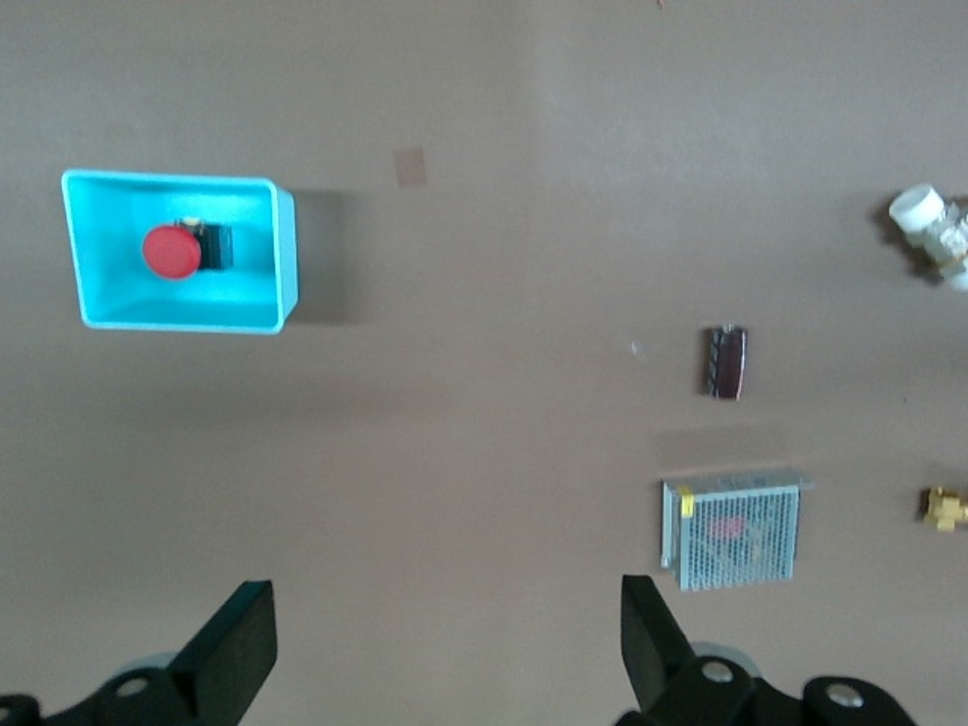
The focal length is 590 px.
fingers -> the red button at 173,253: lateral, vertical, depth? Head 20.7 centimeters left, 12.1 centimeters up and 24.7 centimeters forward.
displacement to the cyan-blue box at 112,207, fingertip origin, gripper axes The cyan-blue box at 112,207 is 27.3 centimeters left, 15.9 centimeters up and 28.7 centimeters forward.
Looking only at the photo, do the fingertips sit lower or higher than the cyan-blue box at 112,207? In the photo, the fingertips appear lower than the cyan-blue box at 112,207.
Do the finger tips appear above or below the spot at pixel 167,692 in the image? In the image, the finger tips are above the spot at pixel 167,692.
